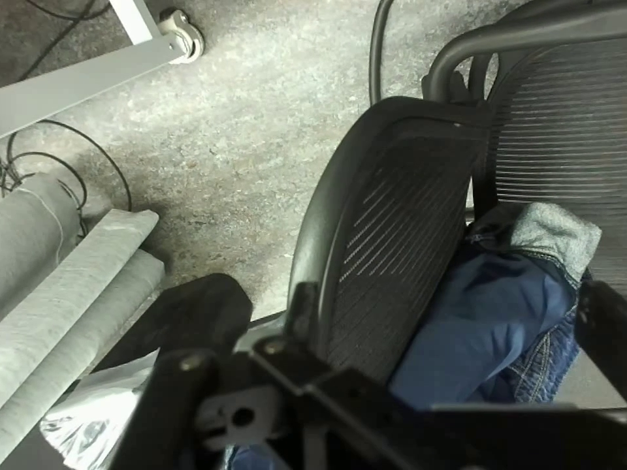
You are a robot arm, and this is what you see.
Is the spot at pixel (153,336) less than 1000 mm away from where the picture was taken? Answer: No
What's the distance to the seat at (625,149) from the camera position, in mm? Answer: 732
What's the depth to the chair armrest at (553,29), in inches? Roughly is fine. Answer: 17
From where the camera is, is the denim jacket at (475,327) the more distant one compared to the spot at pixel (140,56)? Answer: No
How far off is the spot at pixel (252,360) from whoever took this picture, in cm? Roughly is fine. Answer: 11
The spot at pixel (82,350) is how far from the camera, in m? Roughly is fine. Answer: 1.14
